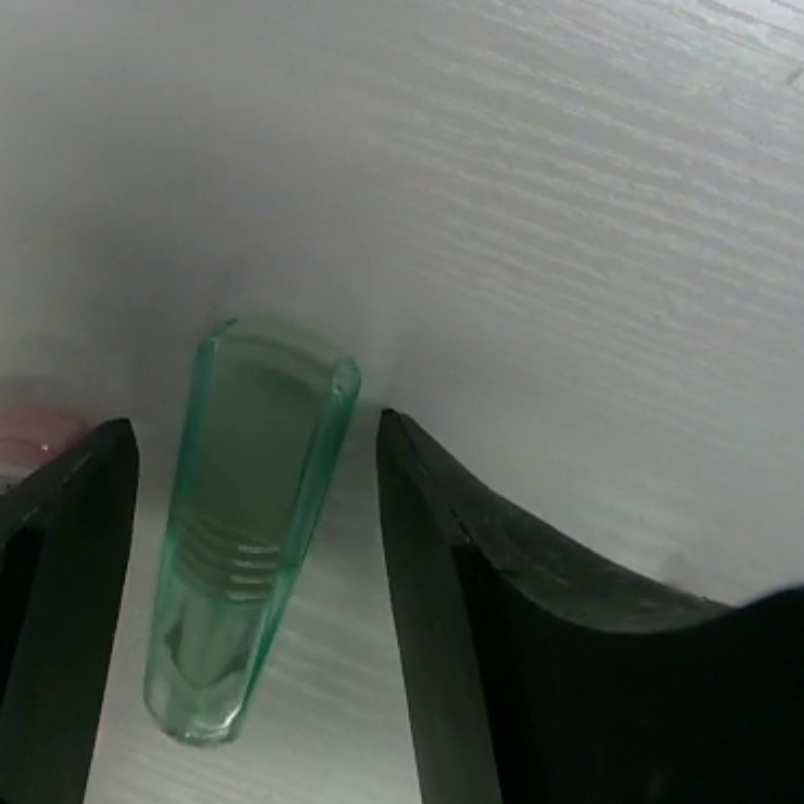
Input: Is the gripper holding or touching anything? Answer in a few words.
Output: Nothing that can be clearly seen
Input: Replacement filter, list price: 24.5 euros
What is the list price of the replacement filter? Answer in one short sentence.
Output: The list price is 24.5 euros.
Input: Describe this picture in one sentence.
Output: A see-through green tapered object lies between two dark gripper jaws on a pale surface with a wood-grain texture, with part of a pink item at the left edge.
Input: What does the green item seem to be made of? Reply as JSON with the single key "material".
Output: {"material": "plastic"}
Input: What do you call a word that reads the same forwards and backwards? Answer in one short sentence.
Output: It is called a palindrome.
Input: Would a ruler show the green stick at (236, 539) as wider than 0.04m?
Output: No
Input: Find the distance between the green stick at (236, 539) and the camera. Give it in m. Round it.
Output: About 0.15m
